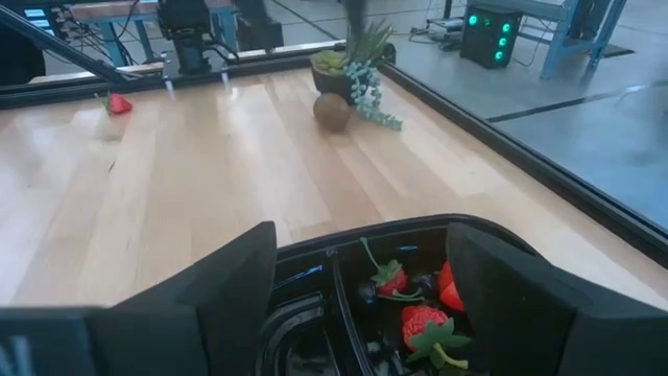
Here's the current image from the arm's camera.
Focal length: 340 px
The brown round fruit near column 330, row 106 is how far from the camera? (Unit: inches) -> 19.0 inches.
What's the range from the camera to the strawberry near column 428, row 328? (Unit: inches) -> 8.6 inches.
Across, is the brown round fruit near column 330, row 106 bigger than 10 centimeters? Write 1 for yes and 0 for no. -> 0
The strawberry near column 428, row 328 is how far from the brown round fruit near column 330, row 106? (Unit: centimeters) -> 34.2 centimeters.
